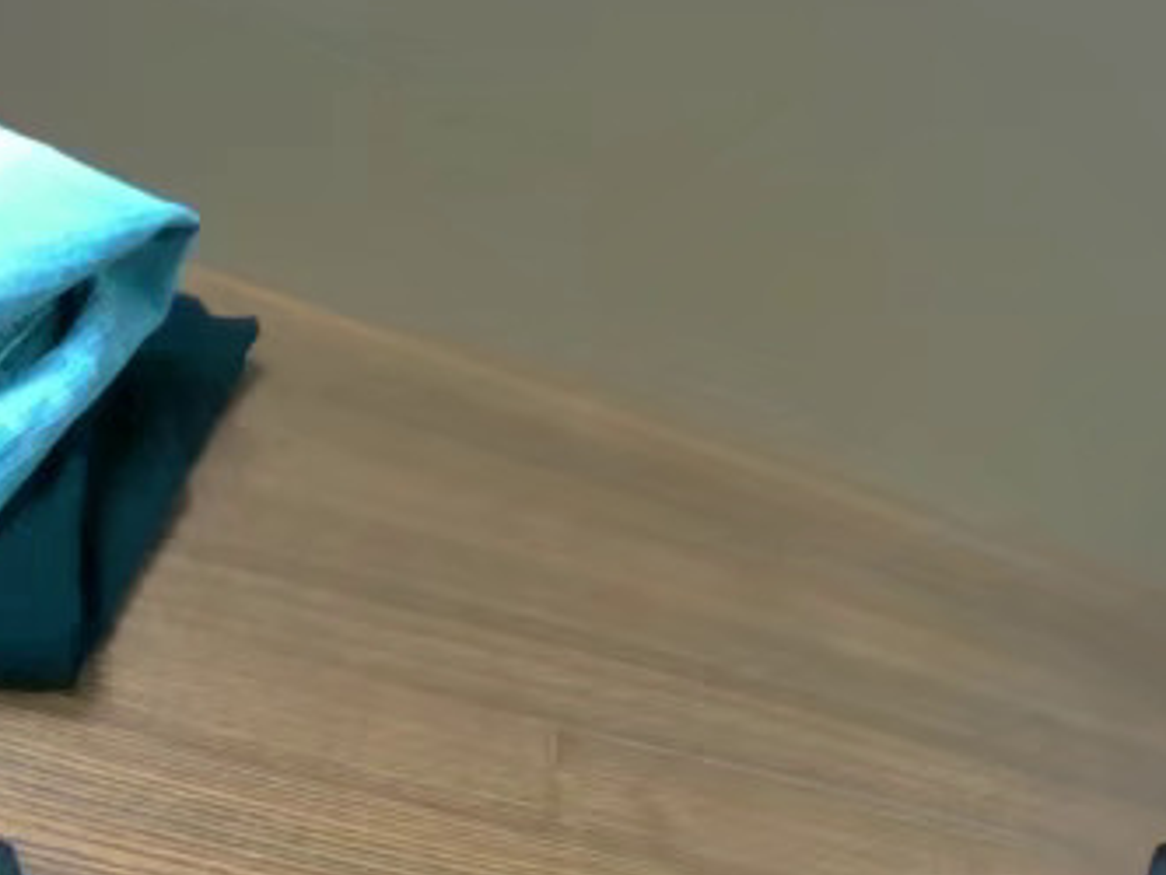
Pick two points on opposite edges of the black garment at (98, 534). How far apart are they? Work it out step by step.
Actual size ≈ 4.4 cm
Edge pixels: (32, 478), (138, 569)
Size in the image = √((138 - 32)² + (569 - 478)²) = 140 px
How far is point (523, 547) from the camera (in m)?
0.481
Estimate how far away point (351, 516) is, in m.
0.452
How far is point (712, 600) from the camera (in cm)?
50.5
